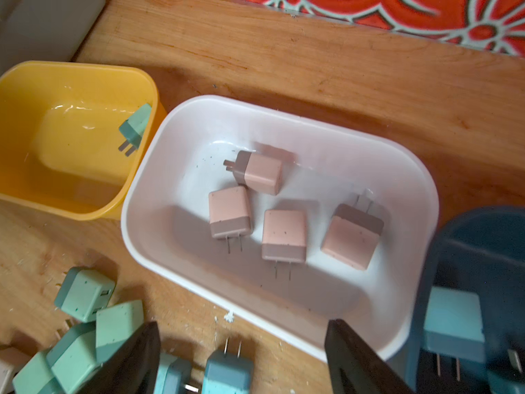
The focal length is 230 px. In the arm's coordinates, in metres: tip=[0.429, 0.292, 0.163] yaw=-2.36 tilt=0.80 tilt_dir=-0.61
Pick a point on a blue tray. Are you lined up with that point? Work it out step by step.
Blue tray: at (502, 253)
Where the gripper would land, going straight down: (263, 310)
Error right in the image ≈ 0.201 m
Error up in the image ≈ 0.042 m
Image right, in the arm's axes = (cos(yaw), sin(yaw)) = (cos(-2.36), sin(-2.36)) = (-0.710, -0.704)
Image up, in the arm's axes = (-sin(yaw), cos(yaw)) = (0.704, -0.710)
Move = error right · image right + error up · image up = 0.201 · (-0.710, -0.704) + 0.042 · (0.704, -0.710) = (-0.113, -0.171) m
New position = tip + move = (0.429, 0.292) + (-0.113, -0.171) = (0.316, 0.121) m
Distance to move = √((-0.113)² + (-0.171)²) = 0.205 m
Lined up (within 0.02 m)? 0.205 ≥ 0.02, so no
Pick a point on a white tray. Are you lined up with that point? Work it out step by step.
White tray: at (346, 161)
Where the gripper would land, going straight down: (263, 310)
Error right in the image ≈ 0.080 m
Error up in the image ≈ 0.122 m
Image right, in the arm's axes = (cos(yaw), sin(yaw)) = (cos(-2.36), sin(-2.36)) = (-0.710, -0.704)
Image up, in the arm's axes = (-sin(yaw), cos(yaw)) = (0.704, -0.710)
Move = error right · image right + error up · image up = 0.080 · (-0.710, -0.704) + 0.122 · (0.704, -0.710) = (0.029, -0.143) m
New position = tip + move = (0.429, 0.292) + (0.029, -0.143) = (0.458, 0.149) m
Distance to move = √(0.029² + (-0.143)²) = 0.146 m
Lined up (within 0.02 m)? 0.146 ≥ 0.02, so no
